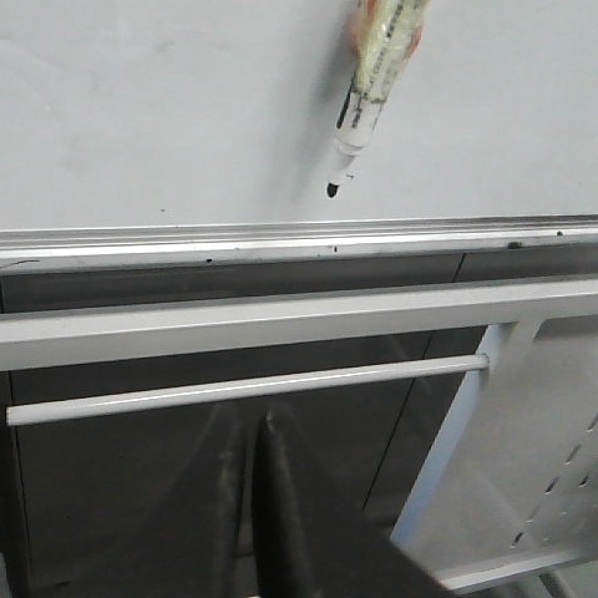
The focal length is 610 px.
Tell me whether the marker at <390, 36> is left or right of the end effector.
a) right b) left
a
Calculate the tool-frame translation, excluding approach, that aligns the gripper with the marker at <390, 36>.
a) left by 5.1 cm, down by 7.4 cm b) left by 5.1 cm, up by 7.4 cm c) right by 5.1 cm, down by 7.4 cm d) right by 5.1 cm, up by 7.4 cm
d
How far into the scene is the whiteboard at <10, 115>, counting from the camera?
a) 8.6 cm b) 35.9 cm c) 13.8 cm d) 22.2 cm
d
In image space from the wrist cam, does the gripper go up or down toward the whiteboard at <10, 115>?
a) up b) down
a
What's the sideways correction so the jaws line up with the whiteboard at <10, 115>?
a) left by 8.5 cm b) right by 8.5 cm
a
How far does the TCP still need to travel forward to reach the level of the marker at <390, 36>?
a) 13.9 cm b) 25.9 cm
a
